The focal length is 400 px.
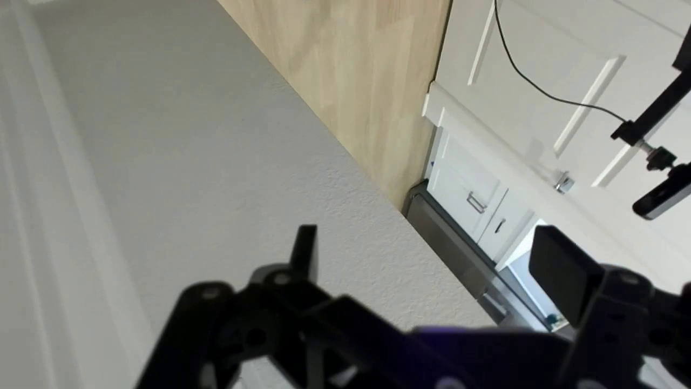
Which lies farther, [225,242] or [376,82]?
[376,82]

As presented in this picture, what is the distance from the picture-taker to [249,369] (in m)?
0.460

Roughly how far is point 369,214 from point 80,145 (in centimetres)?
46.7

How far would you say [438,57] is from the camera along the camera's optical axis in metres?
2.279

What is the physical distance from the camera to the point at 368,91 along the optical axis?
7.086 feet

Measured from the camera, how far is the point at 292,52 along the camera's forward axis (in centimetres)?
170.4

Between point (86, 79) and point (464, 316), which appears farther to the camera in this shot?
point (86, 79)

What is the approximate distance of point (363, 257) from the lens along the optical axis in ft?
1.795

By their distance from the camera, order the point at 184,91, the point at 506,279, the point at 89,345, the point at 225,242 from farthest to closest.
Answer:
the point at 506,279 > the point at 184,91 > the point at 225,242 > the point at 89,345

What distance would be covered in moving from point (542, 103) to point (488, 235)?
1318 mm

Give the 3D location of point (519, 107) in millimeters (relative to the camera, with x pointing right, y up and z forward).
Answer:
(842, 437, 1957)

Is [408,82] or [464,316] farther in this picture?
[408,82]

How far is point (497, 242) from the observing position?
9.388 ft

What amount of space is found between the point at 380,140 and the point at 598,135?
1229 mm

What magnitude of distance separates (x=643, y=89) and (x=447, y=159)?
1.505 meters

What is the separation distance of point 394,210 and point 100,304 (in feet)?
1.318

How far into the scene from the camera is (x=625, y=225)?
177.7 centimetres

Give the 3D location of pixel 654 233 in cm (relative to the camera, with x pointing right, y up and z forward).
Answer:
(130.1, -15.9, 169.0)

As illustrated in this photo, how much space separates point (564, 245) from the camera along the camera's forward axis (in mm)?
138

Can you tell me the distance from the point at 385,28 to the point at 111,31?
1354 mm

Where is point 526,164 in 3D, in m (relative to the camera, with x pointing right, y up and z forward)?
(0.936, 0.164, 2.083)

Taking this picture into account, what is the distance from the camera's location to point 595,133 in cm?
169.0

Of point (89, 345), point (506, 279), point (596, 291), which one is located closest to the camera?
point (596, 291)
